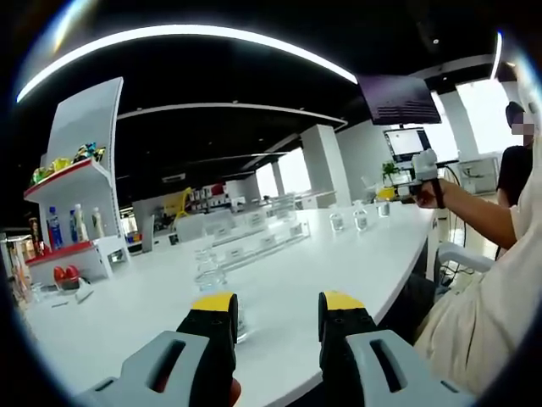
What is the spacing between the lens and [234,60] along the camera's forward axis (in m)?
1.86

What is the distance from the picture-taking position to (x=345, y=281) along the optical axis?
263mm

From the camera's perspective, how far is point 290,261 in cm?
41.9

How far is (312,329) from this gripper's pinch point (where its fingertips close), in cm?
11.5

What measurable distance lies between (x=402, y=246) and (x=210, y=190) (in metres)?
5.75

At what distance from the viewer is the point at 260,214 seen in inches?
22.72

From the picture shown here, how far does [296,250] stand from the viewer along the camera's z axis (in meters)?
0.49

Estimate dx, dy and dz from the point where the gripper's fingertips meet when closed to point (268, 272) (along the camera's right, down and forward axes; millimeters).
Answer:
(-17, 96, 254)

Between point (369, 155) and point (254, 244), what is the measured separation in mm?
5212

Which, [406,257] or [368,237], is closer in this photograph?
[406,257]

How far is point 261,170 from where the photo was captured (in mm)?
5665

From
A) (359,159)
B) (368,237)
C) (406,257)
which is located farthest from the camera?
(359,159)

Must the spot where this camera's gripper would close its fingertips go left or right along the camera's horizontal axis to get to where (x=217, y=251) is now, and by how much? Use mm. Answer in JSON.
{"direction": "left", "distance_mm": 157}

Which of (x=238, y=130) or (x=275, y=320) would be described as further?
(x=238, y=130)

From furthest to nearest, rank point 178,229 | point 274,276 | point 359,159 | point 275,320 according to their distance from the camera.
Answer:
1. point 359,159
2. point 178,229
3. point 274,276
4. point 275,320

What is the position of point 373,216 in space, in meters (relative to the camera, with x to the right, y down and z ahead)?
(0.389, 0.041, 0.639)

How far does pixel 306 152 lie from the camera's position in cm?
491.7

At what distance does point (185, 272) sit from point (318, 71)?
3.41 m

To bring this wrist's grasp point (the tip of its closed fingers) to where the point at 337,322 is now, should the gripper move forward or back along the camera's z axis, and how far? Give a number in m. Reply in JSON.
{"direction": "back", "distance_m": 0.059}

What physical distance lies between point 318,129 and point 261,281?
4736 mm

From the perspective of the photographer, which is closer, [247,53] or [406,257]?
[406,257]

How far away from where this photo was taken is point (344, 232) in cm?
54.1

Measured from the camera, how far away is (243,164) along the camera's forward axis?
18.790ft

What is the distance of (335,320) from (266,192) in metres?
5.65

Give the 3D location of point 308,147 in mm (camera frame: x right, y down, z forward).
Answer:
(903, -1669, 4791)

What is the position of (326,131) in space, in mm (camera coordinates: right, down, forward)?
(1379, -2060, 4509)

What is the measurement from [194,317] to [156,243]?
2.52 m
